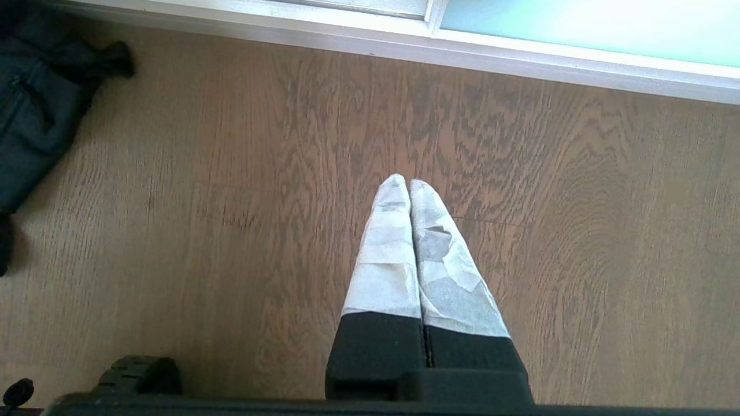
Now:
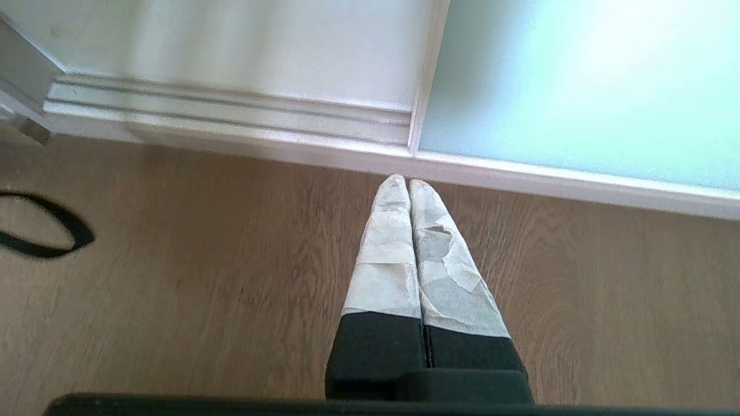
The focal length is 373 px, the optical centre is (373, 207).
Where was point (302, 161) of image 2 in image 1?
[283, 41]
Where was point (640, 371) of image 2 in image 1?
[674, 298]
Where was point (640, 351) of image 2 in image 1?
[680, 276]
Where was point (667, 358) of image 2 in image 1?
[709, 284]
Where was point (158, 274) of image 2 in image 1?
[125, 192]
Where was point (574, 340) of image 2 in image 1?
[607, 265]
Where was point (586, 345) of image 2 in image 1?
[619, 271]
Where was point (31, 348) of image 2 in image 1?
[6, 273]
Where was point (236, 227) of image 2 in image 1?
[208, 134]
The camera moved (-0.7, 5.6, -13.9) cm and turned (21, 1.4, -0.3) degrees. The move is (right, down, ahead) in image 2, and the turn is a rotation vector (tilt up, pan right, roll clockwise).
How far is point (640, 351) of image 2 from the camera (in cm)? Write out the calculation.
Same point in image 1: (680, 276)
Lens distortion: small
Without the rotation = (680, 276) rotated by (-21, -1.4, 0.3) degrees = (709, 434)
Parallax in y = 434 - 351 = 83 px
Pixels from centre = 434 - 207 = 227 px
Depth = (focal length * move down - pixels from centre * move ahead) / parallax = (373 * 5.6 - 227 * (-13.9)) / 83 = (2088.8 - (-3155.3)) / 83 = 5244.1 / 83 = 63.2 cm
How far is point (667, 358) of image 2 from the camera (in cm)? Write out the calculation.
Same point in image 1: (709, 284)
Lens distortion: small
Without the rotation = (709, 284) rotated by (-21, -1.4, 0.3) degrees = (744, 444)
Parallax in y = 444 - 358 = 86 px
Pixels from centre = 444 - 207 = 237 px
Depth = (focal length * move down - pixels from centre * move ahead) / parallax = (373 * 5.6 - 237 * (-13.9)) / 86 = (2088.8 - (-3294.3)) / 86 = 5383.1 / 86 = 62.6 cm
